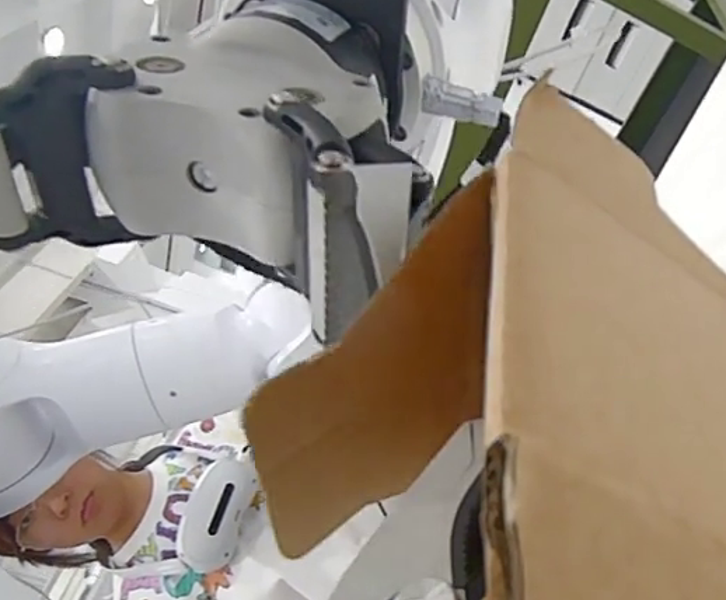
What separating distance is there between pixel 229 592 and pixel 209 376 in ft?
1.66

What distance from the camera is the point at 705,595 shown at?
2.37 inches

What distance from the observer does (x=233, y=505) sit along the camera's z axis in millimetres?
930

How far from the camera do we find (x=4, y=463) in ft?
1.84

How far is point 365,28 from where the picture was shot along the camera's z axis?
0.766 ft

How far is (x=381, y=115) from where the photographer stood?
0.20 metres

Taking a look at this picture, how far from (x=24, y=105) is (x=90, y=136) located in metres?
0.01

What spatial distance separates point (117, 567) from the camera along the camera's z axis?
0.96m

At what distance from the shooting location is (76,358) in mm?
552

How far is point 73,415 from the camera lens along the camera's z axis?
1.822ft

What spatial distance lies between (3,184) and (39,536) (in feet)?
2.76

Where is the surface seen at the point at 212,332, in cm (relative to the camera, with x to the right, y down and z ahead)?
(-10.7, 2.2, 54.1)

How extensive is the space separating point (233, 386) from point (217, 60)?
0.36 m

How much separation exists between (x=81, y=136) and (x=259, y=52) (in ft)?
0.17

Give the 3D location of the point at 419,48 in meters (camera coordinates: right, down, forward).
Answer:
(0.021, -0.088, 0.248)

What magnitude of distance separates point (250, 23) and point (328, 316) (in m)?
0.09

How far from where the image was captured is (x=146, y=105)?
0.609 ft

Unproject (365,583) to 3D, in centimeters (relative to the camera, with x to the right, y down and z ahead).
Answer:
(0.0, 3.8, 9.0)
